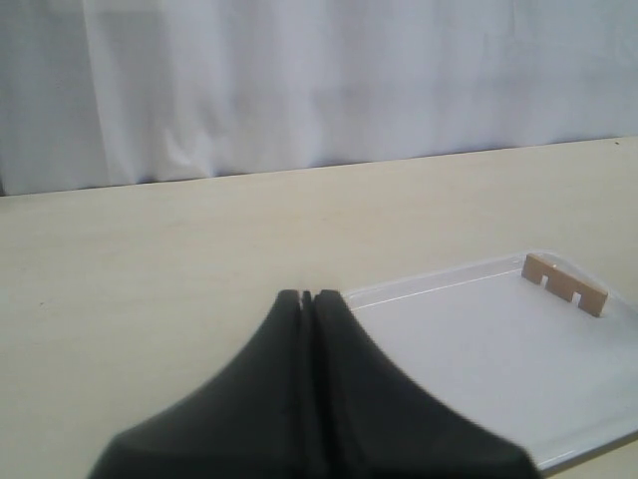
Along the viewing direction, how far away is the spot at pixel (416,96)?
27.4 inches.
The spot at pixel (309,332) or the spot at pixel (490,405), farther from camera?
The spot at pixel (490,405).
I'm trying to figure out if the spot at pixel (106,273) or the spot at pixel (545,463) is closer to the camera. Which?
The spot at pixel (545,463).
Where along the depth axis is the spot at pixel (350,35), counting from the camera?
25.0 inches.
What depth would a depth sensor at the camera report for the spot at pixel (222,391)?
2.8 inches.
